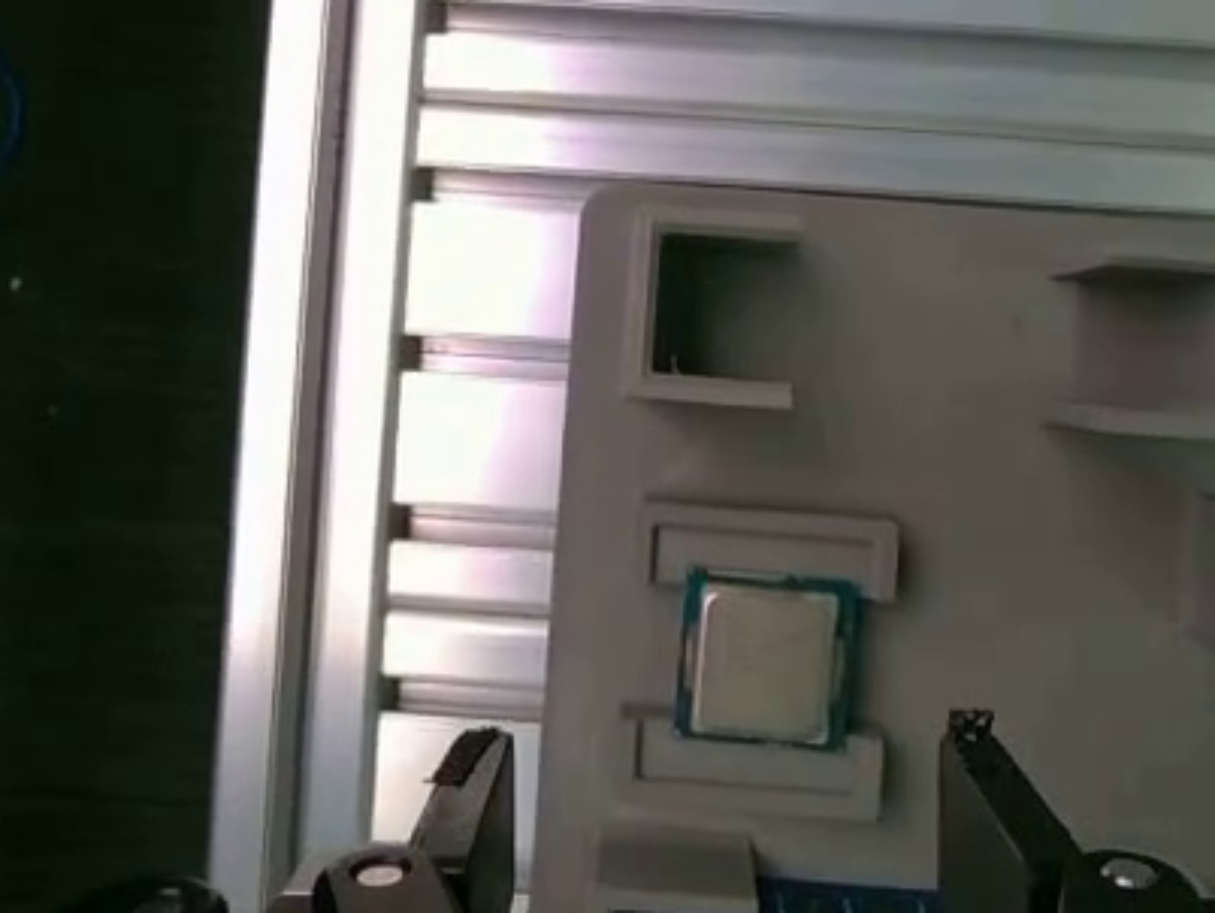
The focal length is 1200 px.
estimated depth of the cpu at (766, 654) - 26cm
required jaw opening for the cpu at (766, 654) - 4cm
